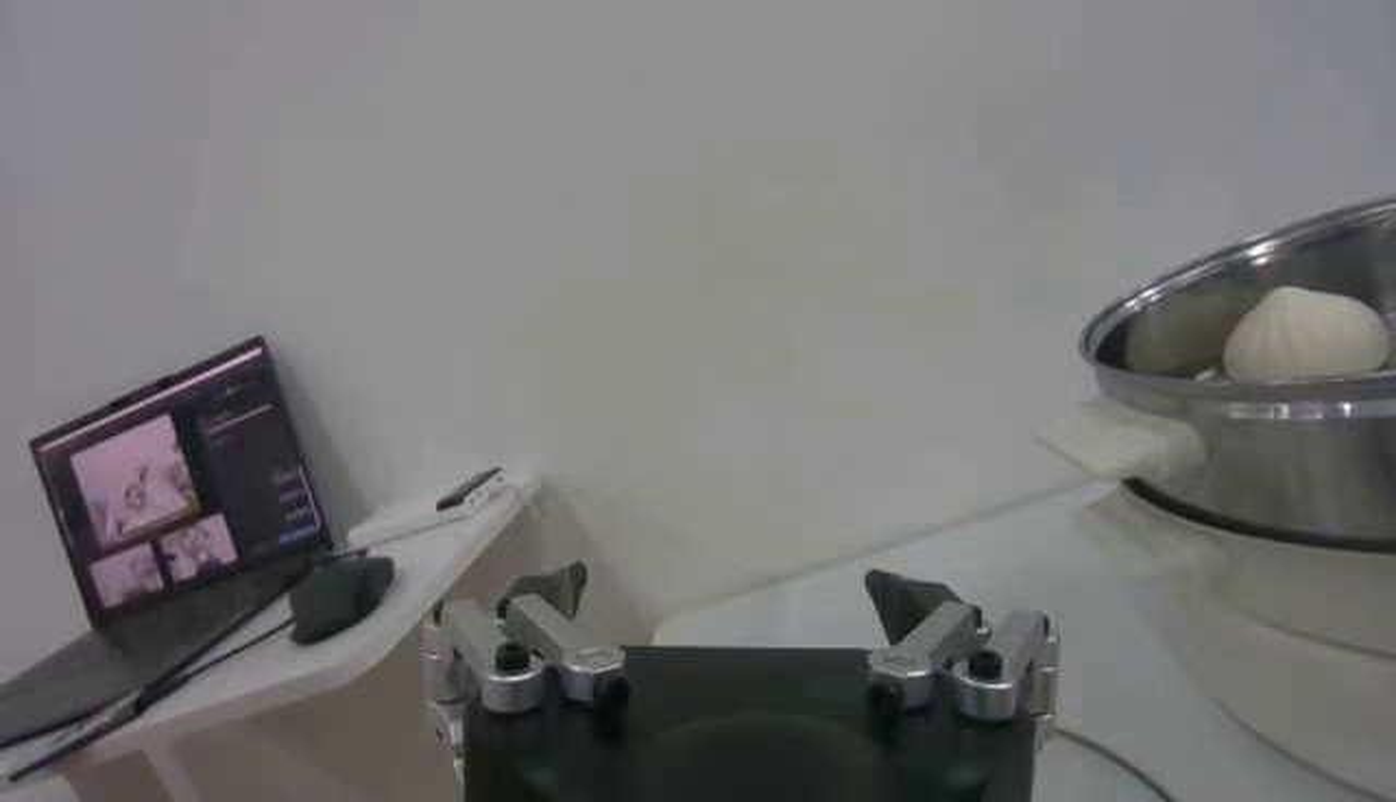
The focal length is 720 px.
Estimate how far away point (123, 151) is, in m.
0.776
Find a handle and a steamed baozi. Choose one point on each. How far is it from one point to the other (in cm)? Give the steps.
Handle: pixel (1122, 443), depth ≈ 34.1 cm
Steamed baozi: pixel (1312, 334), depth ≈ 40.8 cm
Offset in the image plane ≈ 16.0 cm
Depth offset = 40.8 - 34.1 = 6.7 cm
Total distance = √(offset in the image plane² + depth offset²) = √(16.0² + 6.7²) = 17.3 cm
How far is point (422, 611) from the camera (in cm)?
53.7
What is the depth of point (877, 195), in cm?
67.2
